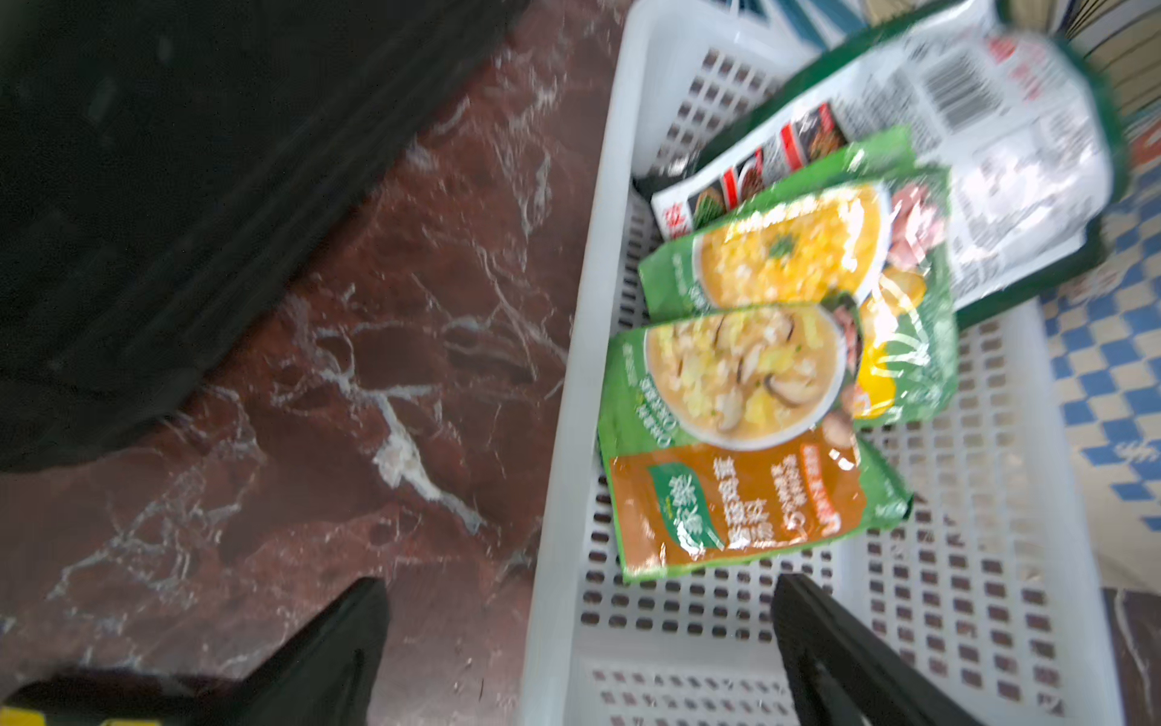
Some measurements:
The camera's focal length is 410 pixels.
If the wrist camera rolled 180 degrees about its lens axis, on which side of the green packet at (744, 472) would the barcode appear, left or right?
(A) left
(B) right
A
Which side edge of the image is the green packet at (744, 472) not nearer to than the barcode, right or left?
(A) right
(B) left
A
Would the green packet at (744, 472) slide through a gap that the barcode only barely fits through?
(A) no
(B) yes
A
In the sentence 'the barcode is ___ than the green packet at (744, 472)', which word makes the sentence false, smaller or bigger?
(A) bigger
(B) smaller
A
